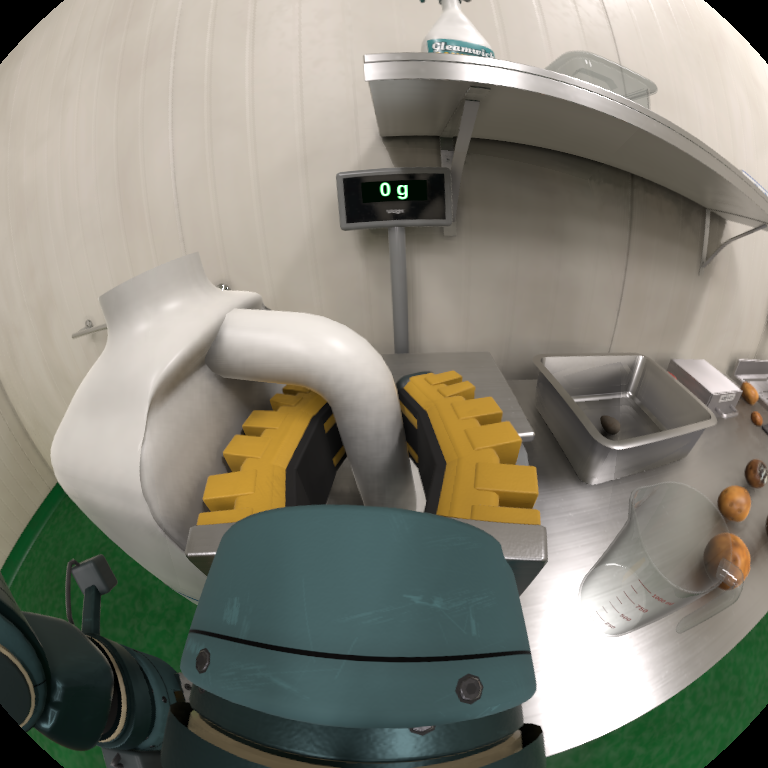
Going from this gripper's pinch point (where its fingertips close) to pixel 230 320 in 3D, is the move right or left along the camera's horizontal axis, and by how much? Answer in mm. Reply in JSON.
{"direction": "left", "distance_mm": 43}

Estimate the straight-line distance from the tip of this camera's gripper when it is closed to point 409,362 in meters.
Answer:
0.385

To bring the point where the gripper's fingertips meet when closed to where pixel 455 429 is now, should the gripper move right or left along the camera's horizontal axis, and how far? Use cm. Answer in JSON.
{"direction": "right", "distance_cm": 2.4}

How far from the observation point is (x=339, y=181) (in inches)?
15.30

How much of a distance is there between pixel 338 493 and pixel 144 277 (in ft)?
0.403

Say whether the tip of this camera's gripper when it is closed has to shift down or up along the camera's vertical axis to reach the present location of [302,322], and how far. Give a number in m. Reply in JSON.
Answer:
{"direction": "up", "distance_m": 0.033}

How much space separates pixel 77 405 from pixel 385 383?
0.112 metres

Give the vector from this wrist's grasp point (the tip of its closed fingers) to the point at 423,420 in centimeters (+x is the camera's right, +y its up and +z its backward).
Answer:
(1.6, 0.4, 2.5)

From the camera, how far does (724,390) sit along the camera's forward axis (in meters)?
0.382

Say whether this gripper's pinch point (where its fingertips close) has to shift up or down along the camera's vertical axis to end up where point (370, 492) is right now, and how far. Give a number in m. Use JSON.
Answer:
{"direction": "down", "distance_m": 0.027}

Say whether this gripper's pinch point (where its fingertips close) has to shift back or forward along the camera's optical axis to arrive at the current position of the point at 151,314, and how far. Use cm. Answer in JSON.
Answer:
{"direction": "back", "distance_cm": 4.7}

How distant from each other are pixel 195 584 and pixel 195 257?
0.124m

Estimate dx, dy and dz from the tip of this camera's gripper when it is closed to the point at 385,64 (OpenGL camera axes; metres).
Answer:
(0.005, 0.300, -0.042)

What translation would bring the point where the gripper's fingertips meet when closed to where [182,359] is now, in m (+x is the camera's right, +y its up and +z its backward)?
(-0.049, 0.022, 0.050)

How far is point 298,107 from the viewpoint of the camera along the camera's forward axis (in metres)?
0.378

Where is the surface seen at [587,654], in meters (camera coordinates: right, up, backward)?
(0.208, -0.277, -0.166)

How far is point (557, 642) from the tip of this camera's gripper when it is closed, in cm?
31.7

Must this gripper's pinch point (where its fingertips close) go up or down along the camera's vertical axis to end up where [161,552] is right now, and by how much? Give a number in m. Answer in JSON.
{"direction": "down", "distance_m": 0.040}

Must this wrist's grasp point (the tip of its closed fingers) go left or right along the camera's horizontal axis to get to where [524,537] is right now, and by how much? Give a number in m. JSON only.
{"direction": "right", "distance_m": 0.032}

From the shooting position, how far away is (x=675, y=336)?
0.568 meters
